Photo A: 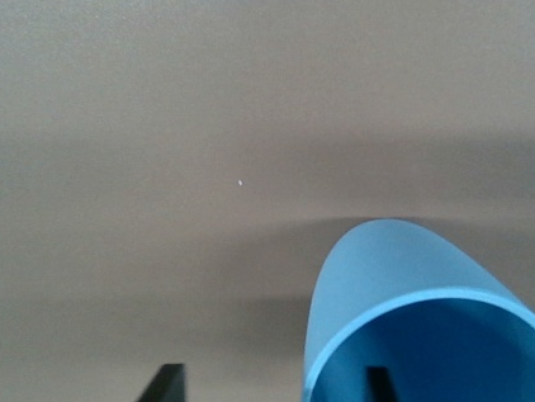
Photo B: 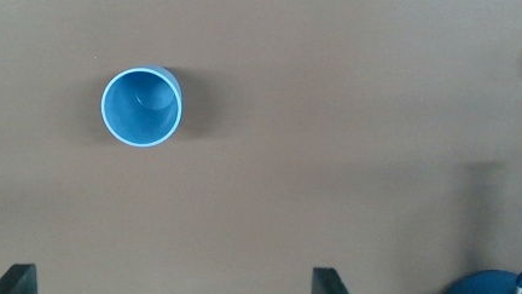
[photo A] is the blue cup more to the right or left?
Right
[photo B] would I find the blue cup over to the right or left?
Left
